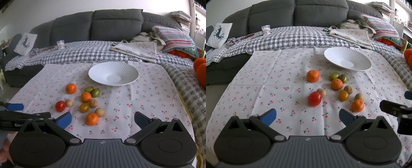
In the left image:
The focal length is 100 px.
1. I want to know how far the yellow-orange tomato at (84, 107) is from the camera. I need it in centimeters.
27.8 cm
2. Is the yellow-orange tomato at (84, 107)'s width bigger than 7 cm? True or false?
False
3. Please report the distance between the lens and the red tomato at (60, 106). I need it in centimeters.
27.7 cm
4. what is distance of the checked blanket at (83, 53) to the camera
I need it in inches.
23.7 in
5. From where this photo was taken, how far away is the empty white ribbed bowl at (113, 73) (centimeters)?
45.4 cm
